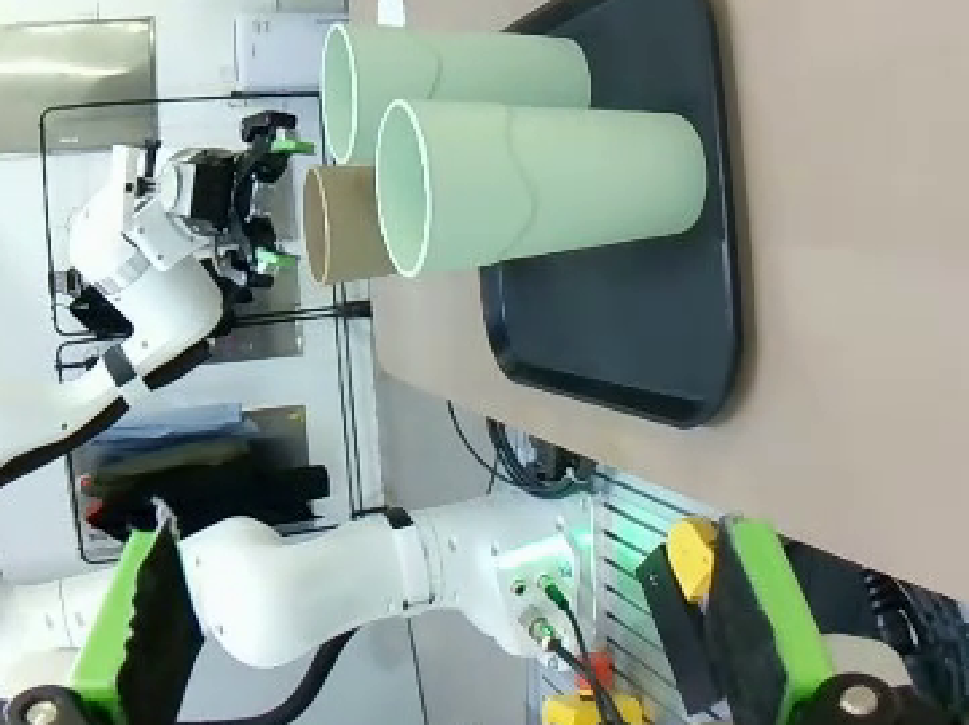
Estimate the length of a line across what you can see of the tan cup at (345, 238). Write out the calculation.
Actual span: about 7.8 cm
Edges: (333, 166), (352, 278)
Span in pixels = sqrt((352 - 333)^2 + (278 - 166)^2) = 114 px
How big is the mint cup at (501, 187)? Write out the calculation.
Actual span: about 17.3 cm
Edges: (377, 187), (707, 187)
Span in pixels = 707 - 377 = 330 px
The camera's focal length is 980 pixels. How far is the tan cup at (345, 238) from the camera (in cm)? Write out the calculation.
Depth = focal length * actual span / span in pixels = 980 * 7.8 / 114 = 67.1 cm
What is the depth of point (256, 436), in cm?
419.7
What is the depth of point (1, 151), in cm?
396.3
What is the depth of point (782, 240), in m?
0.442
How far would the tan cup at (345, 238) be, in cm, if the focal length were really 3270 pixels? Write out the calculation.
Depth = focal length * actual span / span in pixels = 3270 * 7.8 / 114 = 223.7 cm
